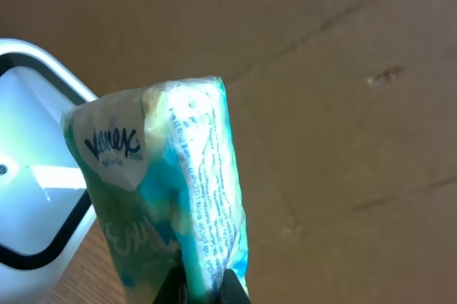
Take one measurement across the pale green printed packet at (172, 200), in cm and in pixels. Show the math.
True size ≈ 4.4 cm
Opposite edges: (97, 212), (239, 190)
Apparent size = √((239 − 97)² + (212 − 190)²) = 144 px
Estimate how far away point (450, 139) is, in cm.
20.3
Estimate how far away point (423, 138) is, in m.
0.21
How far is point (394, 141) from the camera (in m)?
0.21
